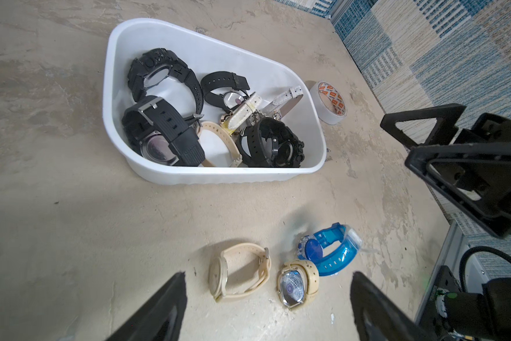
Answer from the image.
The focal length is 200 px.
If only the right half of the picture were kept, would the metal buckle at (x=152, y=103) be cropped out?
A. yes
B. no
A. yes

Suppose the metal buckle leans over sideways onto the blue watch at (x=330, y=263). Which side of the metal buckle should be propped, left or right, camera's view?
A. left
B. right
B. right

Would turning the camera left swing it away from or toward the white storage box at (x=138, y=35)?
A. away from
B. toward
B. toward

